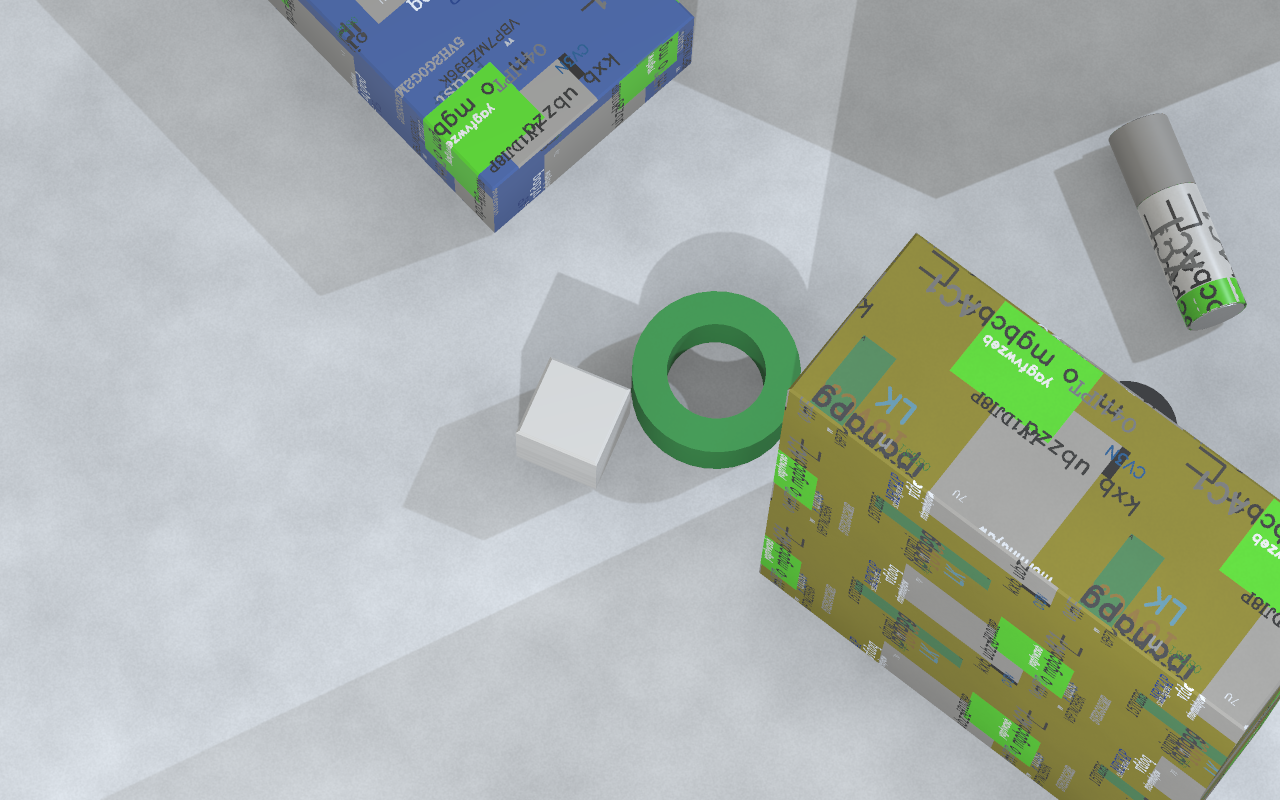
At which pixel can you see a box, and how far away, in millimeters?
(1027, 541), 1178 millimeters

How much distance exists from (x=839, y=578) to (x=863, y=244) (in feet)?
0.470

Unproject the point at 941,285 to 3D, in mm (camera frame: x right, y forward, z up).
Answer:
(85, 1200, 32)

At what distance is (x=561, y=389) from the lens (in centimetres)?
136.6

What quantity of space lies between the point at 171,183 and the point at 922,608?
0.305 m

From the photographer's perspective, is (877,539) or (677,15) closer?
(877,539)

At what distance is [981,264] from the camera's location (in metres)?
1.411

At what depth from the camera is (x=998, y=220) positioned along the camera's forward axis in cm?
141.6

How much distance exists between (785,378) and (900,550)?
14.4 centimetres

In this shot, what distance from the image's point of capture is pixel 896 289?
1199mm

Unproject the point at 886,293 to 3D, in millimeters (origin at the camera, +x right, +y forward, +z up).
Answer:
(69, 1199, 30)

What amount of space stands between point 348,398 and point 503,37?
0.419ft

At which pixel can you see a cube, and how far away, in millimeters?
(573,422), 1363 millimeters

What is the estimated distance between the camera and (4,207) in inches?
55.58

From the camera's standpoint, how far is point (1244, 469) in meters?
1.391

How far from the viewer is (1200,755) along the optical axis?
3.972ft

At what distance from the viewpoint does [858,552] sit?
127.8 centimetres

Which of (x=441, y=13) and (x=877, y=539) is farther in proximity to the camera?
(x=441, y=13)
